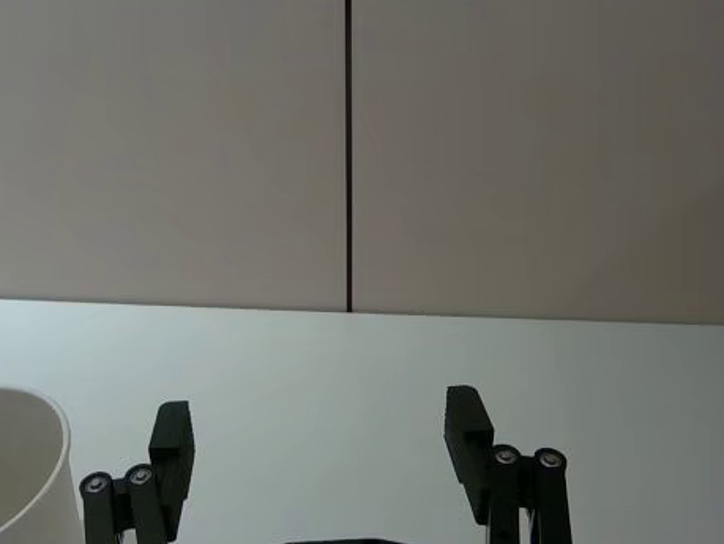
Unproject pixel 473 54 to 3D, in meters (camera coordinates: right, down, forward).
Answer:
(0.071, -0.138, 0.392)

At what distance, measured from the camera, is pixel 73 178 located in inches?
17.74

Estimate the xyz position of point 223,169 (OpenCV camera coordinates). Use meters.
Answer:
(-0.101, -0.075, 0.443)

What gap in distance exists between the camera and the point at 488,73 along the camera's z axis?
398mm

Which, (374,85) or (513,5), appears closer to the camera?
(513,5)

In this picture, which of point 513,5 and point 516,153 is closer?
point 513,5

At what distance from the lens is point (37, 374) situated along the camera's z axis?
0.436m

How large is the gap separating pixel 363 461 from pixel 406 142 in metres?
0.210

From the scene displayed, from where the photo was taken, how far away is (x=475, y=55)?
393 mm

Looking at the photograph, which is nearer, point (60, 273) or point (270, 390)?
point (270, 390)

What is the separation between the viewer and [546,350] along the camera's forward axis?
1.551 feet

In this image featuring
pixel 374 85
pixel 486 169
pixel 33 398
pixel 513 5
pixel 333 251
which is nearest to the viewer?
pixel 33 398

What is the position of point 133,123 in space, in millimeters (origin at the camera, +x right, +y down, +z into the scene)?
(-163, -106, 425)

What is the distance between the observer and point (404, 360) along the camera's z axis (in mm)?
461

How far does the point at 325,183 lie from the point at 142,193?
0.459ft

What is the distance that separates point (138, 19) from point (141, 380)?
24.8cm

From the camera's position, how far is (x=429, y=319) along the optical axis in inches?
19.68

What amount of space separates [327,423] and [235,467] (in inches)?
2.57

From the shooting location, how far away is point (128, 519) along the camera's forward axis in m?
0.147

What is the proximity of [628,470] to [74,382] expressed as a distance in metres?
0.364

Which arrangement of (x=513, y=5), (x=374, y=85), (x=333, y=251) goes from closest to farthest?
(x=513, y=5), (x=374, y=85), (x=333, y=251)

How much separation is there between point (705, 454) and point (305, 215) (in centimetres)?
29.7

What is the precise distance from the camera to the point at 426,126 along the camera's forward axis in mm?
421
